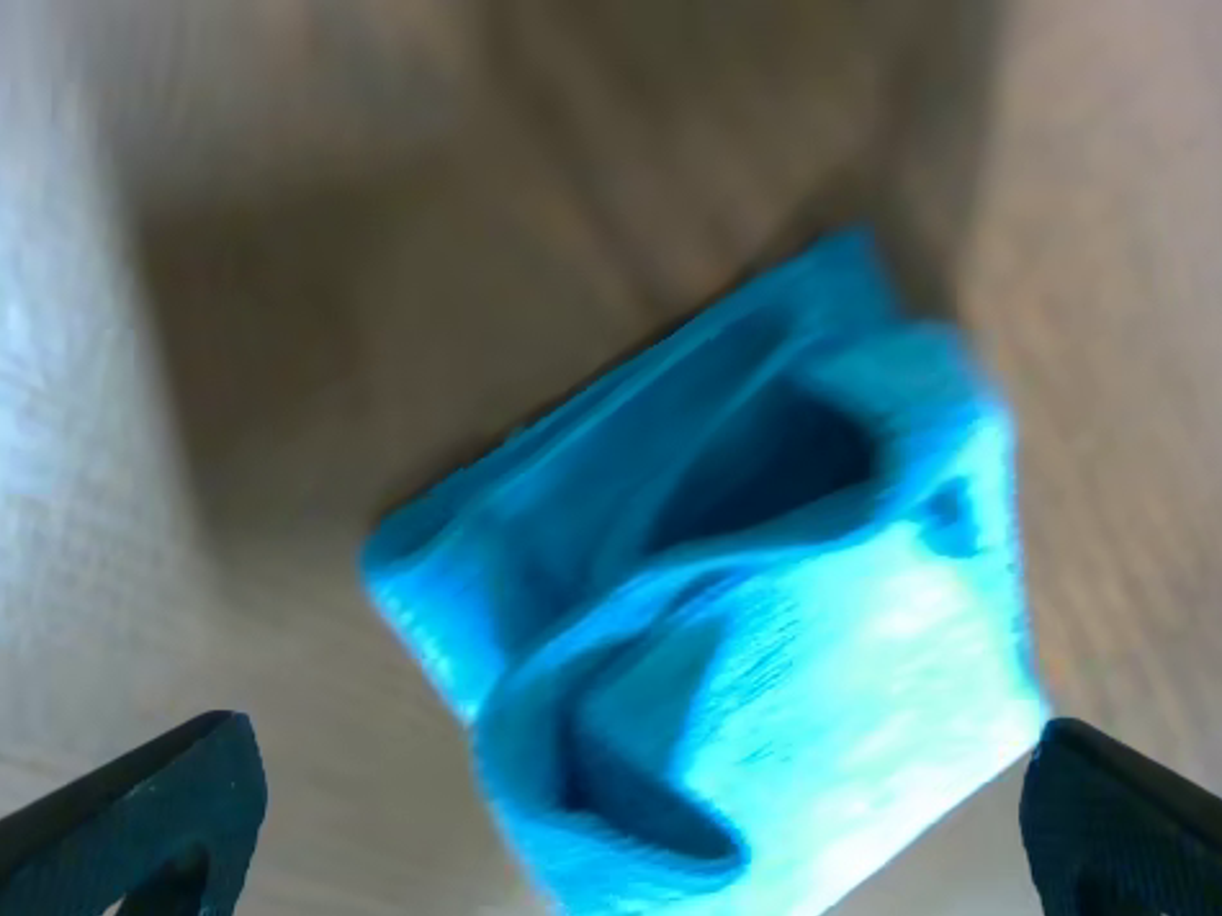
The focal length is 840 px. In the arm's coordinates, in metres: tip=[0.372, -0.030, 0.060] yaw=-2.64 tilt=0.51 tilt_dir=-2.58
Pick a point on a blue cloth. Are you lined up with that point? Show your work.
Blue cloth: at (698, 593)
Spot straight below the gripper: (448, 518)
Offset right in the image ≈ 0.040 m
Offset up in the image ≈ -0.015 m
Image right, in the arm's axes = (cos(yaw), sin(yaw)) = (cos(-2.64), sin(-2.64)) = (-0.877, -0.481)
Image up, in the arm's axes = (-sin(yaw), cos(yaw)) = (0.481, -0.877)
Move = offset right · image right + offset up · image up = 0.040 · (-0.877, -0.481) + (-0.015) · (0.481, -0.877) = (-0.042, -0.006) m
Goal = tip + move = (0.372, -0.030) + (-0.042, -0.006) = (0.330, -0.036) m
Length of the move = √((-0.042)² + (-0.006)²) = 0.042 m
Lined up (within 0.02 m)? 0.042 ≥ 0.02, so no
